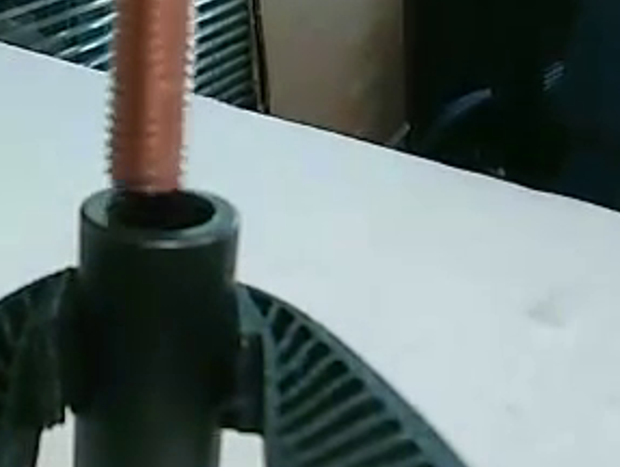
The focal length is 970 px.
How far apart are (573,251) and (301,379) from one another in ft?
1.278

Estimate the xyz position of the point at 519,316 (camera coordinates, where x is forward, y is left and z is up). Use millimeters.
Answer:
(430, -87, -34)

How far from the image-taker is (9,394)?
0.108 m

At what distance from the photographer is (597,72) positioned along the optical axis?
0.579 meters

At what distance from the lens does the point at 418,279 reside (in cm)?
44.9

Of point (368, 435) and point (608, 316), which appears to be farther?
point (608, 316)

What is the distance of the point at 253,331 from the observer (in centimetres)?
12.7

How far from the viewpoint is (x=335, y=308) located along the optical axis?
422 millimetres

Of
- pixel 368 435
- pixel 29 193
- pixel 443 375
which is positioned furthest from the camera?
pixel 29 193

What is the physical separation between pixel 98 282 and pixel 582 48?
504mm

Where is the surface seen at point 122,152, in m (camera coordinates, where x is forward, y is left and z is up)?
(0.122, 0.024, 0.010)

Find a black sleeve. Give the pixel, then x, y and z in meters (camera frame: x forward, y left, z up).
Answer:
[158,340], at (0.124, 0.019, -0.014)

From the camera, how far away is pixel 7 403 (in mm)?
106

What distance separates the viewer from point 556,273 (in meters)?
0.466

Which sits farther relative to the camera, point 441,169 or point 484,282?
point 441,169

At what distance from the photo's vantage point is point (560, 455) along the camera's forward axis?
354 millimetres

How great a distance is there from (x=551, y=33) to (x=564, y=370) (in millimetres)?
354
